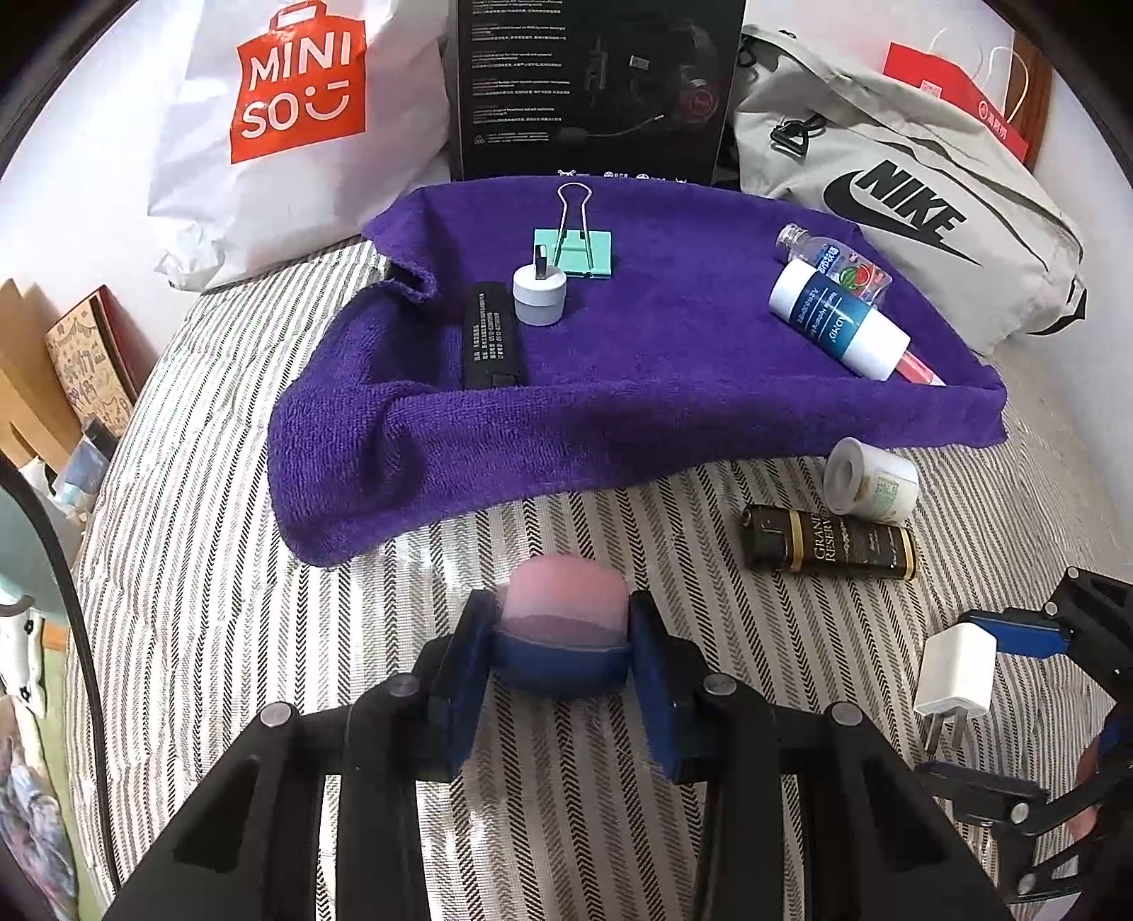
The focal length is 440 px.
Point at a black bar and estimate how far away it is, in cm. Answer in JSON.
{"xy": [493, 337], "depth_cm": 16.3}
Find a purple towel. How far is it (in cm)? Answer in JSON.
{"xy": [638, 397], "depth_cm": 12.2}
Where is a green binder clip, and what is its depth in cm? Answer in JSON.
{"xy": [578, 249], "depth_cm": 20.2}
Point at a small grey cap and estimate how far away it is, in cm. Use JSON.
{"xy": [539, 291], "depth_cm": 16.7}
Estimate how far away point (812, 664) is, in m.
0.115
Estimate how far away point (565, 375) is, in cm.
16.8
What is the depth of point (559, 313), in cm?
18.1
